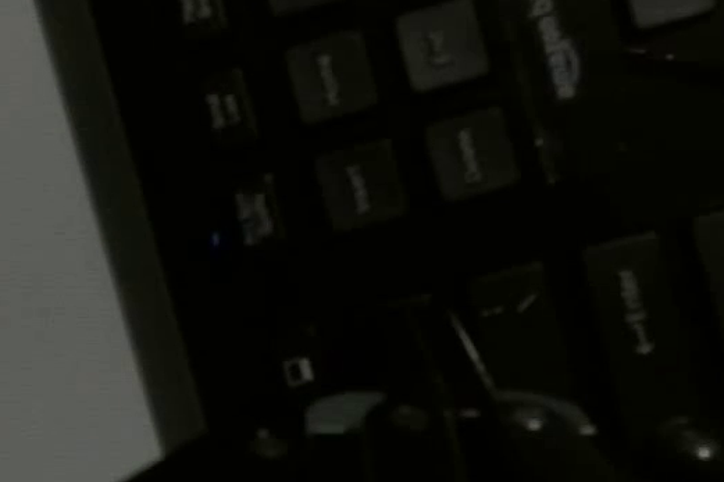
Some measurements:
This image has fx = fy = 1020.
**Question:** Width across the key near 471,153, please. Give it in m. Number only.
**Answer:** 0.014

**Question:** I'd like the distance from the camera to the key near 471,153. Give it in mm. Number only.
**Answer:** 173

